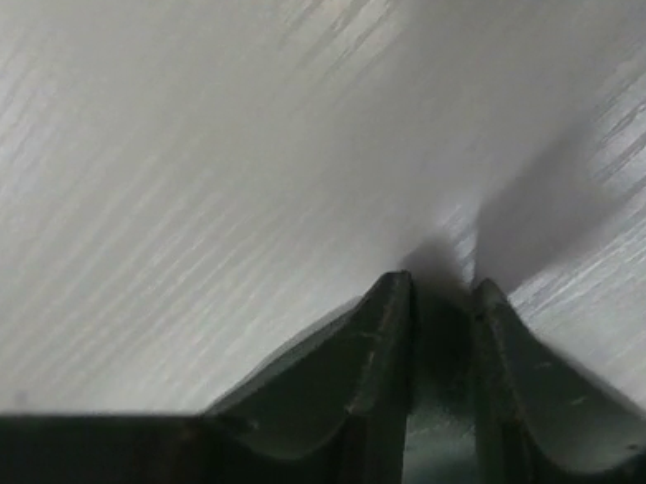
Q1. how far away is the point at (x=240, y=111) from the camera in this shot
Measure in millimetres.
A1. roughly 139 mm

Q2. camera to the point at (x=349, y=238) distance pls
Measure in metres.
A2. roughly 0.15 m

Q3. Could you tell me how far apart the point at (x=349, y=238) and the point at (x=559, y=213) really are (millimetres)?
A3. roughly 43 mm

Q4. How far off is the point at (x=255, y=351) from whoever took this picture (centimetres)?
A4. roughly 17 cm

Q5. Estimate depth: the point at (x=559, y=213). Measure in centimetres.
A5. roughly 13 cm

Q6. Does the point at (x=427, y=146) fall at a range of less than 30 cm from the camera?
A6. yes

